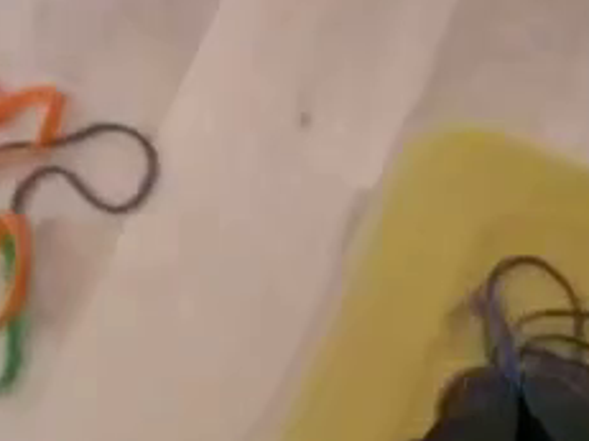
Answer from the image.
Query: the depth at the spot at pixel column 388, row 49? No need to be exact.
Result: I'd say 297 mm.
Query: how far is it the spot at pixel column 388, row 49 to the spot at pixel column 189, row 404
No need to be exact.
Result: Around 146 mm.
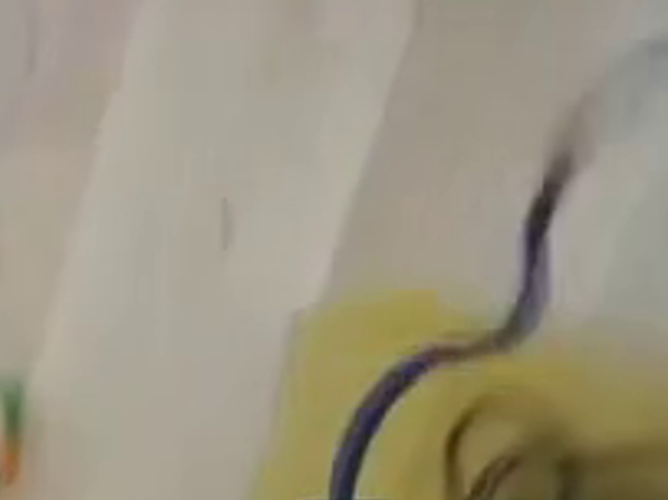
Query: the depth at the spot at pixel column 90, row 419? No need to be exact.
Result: I'd say 333 mm.
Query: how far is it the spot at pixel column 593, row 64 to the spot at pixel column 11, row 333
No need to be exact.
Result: Around 201 mm.
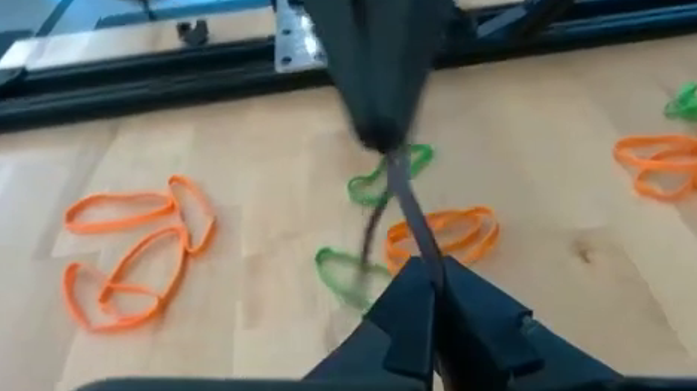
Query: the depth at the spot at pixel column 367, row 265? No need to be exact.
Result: I'd say 298 mm.
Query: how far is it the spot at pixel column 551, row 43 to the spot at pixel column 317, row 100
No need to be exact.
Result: Around 221 mm.
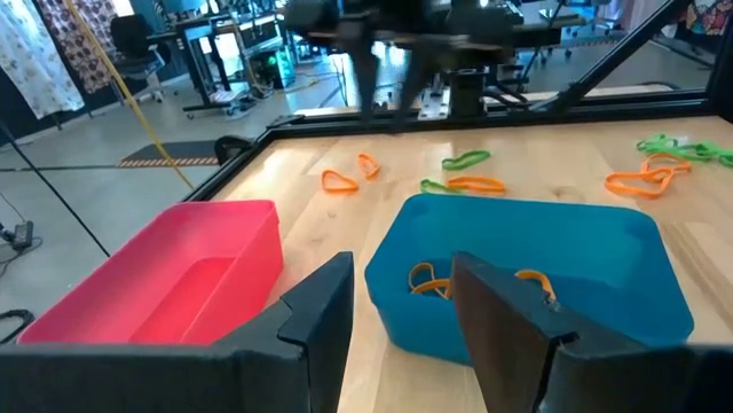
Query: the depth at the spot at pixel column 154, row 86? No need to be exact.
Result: I'd say 4676 mm.
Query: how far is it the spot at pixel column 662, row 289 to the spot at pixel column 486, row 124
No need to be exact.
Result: Around 439 mm.
